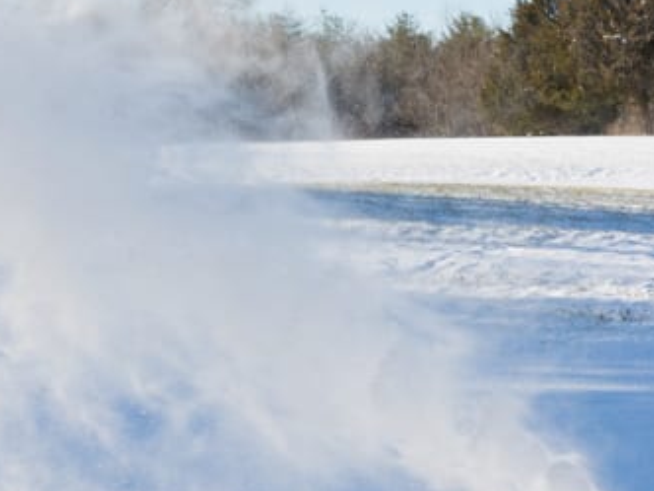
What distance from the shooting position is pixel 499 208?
2389 centimetres

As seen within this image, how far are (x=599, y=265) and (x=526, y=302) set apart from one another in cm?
289

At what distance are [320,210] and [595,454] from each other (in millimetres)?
2677

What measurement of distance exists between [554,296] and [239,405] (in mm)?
8471

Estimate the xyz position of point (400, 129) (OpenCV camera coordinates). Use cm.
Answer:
(199, -309, 4323)

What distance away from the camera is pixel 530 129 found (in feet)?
172

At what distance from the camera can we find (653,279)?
1873 cm

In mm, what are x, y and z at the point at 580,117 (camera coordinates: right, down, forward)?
(8130, -4112, 51547)

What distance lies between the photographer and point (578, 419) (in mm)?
11739

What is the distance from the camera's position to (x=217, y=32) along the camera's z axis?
847cm

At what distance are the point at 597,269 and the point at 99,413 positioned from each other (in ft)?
32.7

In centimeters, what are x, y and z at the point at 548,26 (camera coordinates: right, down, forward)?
(694, -682, 5048)

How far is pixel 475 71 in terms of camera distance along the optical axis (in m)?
49.9

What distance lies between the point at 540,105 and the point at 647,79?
3.63 meters

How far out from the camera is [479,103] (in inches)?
1997

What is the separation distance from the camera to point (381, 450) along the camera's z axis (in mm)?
9180

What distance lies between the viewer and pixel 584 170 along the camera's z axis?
112 feet

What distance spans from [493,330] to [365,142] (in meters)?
26.0
